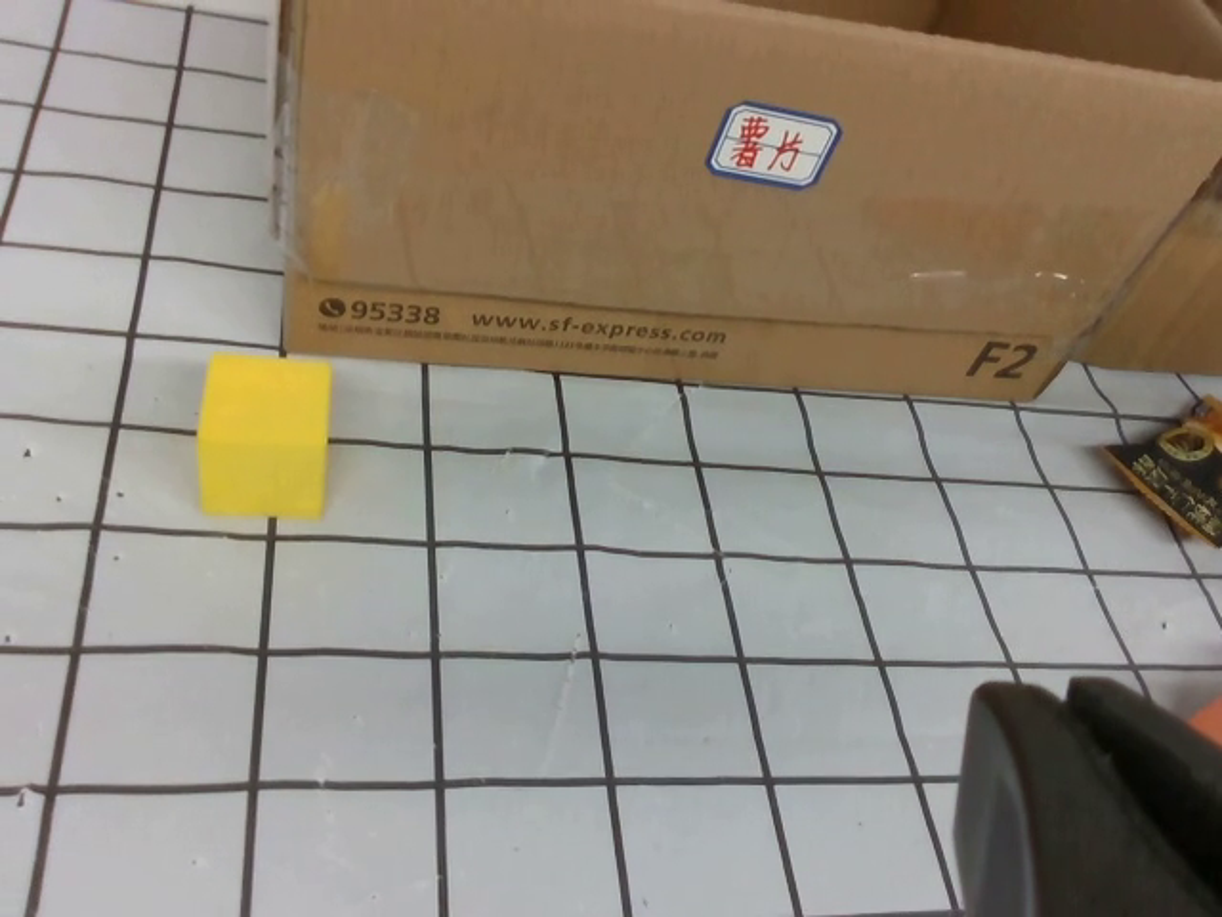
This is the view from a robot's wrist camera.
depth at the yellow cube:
13 inches.
